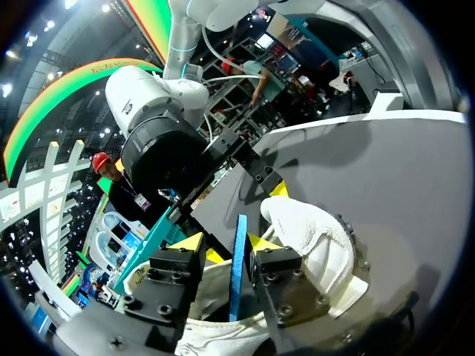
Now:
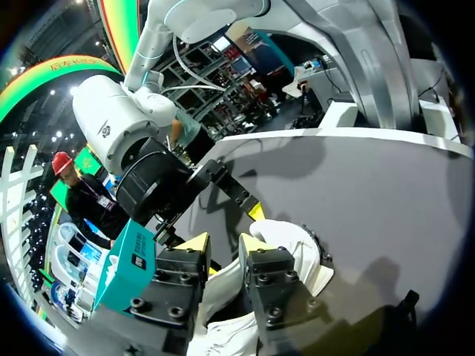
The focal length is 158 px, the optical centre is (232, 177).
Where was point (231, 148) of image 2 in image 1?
[276, 140]
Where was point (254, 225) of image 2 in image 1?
[265, 202]
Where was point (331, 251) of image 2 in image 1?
[369, 258]
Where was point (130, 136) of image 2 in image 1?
[150, 111]
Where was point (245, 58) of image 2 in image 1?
[290, 54]
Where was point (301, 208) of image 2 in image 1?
[342, 200]
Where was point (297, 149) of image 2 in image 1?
[342, 135]
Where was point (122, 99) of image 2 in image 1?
[147, 81]
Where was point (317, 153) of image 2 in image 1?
[361, 139]
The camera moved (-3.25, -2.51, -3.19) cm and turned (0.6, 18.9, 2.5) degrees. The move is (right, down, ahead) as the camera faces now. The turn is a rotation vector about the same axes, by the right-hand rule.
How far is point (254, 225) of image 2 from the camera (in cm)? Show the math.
In image 1: (265, 202)
Lens distortion: small
Corrected for the turn = (265, 202) rotated by (-0.6, -18.9, -2.5) degrees = (213, 203)
Disparity in x = 213 - 254 = -41 px
Pixels from centre = 213 - 232 = -19 px
Depth = (focal length · move right - pixels from centre · move ahead) / disparity = (158 · (-3.25) - (-19) · (-3.19)) / (-41) = (-513.5 - 60.61) / (-41) = -574.11 / (-41) = 14.0 cm
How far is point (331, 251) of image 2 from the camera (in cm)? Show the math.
In image 1: (369, 258)
Lens distortion: too large to triangulate
Depth by eye ≈ 16.6 cm
